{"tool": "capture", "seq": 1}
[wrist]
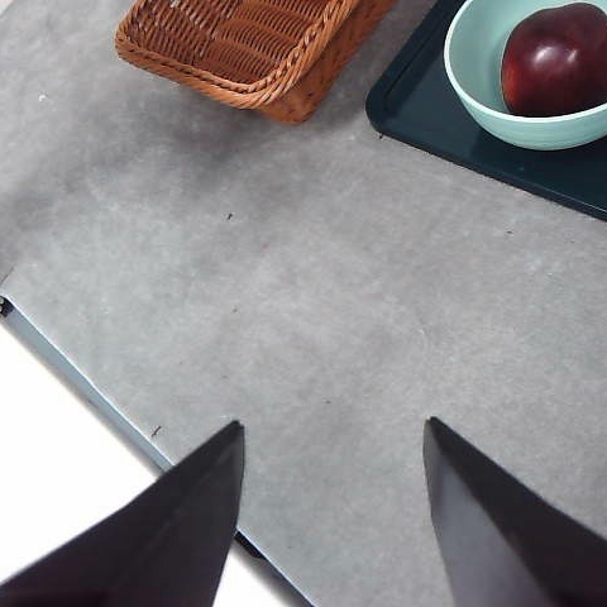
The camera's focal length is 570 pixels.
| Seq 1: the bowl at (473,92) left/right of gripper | Right. |
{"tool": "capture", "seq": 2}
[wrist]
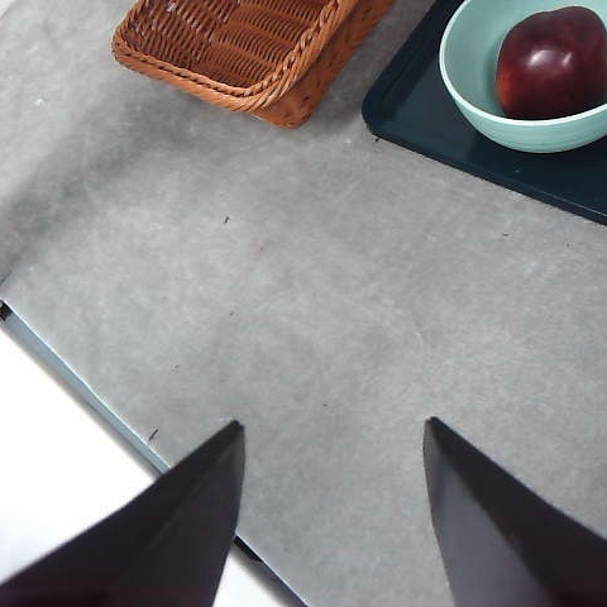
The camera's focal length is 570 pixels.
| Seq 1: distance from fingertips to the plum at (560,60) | 0.26 m. |
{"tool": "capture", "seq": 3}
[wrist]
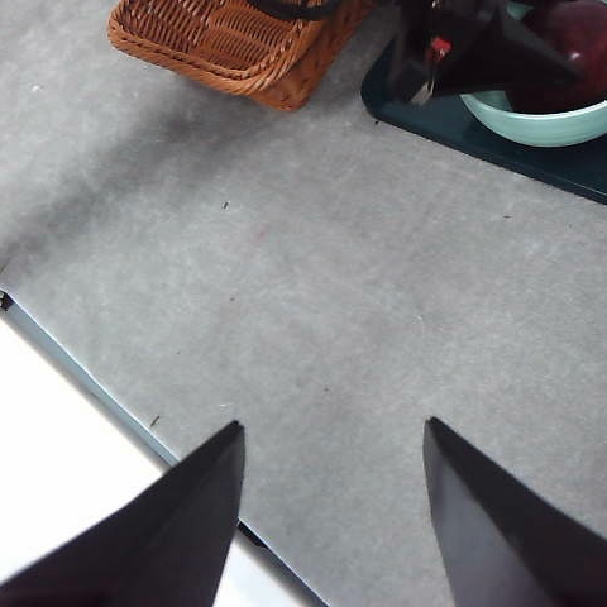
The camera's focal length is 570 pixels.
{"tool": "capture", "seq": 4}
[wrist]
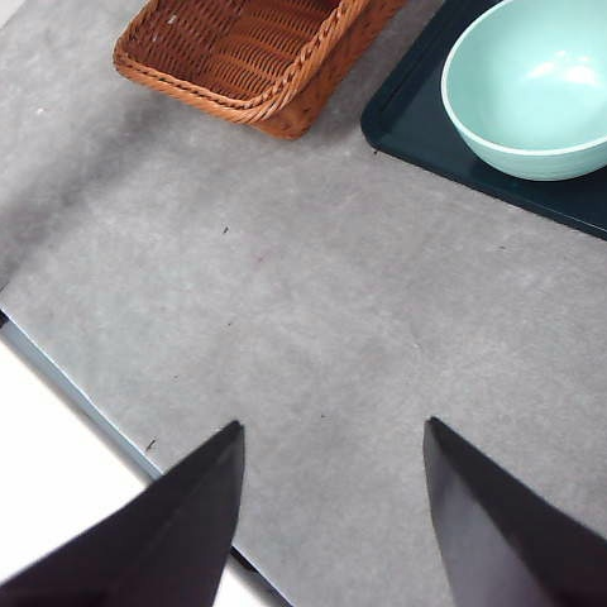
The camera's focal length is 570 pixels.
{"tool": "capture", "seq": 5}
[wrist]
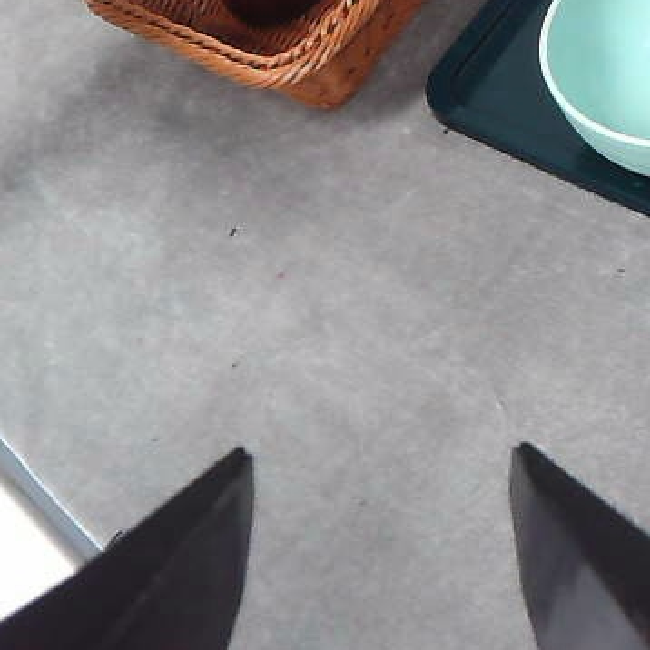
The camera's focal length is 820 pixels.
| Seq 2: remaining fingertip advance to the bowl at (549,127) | 0.19 m. |
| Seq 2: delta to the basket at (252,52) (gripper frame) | 0.06 m to the left / 0.09 m up / 0.41 m forward. |
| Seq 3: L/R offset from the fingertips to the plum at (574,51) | 0.12 m to the right. |
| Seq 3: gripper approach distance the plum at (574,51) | 0.20 m. |
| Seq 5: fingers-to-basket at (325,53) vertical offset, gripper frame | 0.03 m up. |
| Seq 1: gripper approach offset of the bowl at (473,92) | 0.25 m. |
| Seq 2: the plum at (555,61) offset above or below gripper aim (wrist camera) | 0.08 m up. |
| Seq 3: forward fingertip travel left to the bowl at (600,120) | 0.19 m. |
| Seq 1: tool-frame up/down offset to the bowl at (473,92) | 0.07 m up. |
